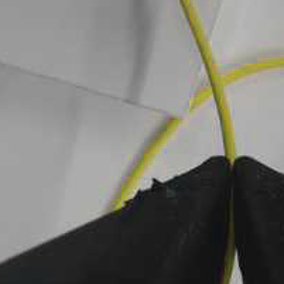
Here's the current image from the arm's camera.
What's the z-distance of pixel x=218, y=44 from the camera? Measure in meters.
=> 0.210 m
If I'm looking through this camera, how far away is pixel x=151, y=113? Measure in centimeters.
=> 21.5 cm
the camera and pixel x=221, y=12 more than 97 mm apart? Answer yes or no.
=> Yes
